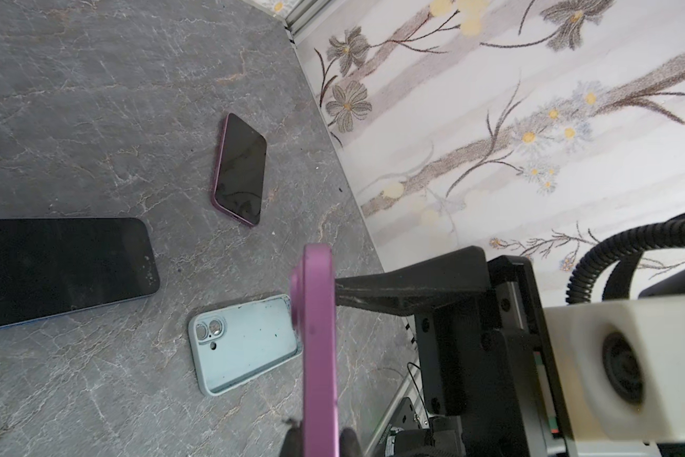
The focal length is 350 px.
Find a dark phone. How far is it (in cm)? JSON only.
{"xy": [4, 273], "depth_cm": 23.8}
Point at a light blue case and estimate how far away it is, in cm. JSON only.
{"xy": [256, 341], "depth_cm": 40.1}
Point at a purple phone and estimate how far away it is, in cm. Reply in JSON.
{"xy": [239, 174], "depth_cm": 46.2}
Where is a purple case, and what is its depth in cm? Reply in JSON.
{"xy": [313, 281], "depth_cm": 8.3}
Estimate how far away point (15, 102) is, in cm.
28.6
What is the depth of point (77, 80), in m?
0.335
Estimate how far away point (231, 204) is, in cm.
43.4
